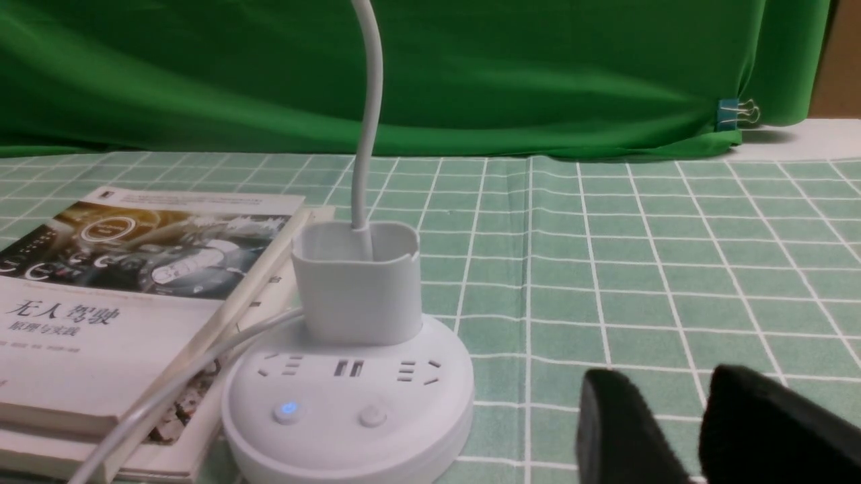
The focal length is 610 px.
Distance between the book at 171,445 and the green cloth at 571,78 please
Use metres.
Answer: 0.502 metres
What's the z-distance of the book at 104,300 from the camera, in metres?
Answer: 0.387 metres
